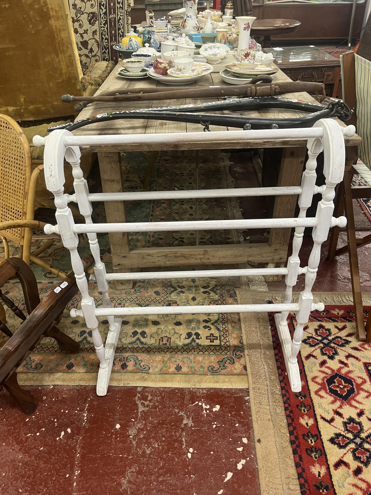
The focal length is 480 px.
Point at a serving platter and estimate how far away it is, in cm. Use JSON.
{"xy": [183, 78], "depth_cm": 177.7}
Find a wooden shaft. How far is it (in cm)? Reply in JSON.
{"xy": [211, 93], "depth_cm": 154.9}
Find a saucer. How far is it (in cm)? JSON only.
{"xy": [189, 74], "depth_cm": 181.4}
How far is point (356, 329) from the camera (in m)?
1.660
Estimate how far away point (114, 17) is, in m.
2.548
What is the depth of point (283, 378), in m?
1.539
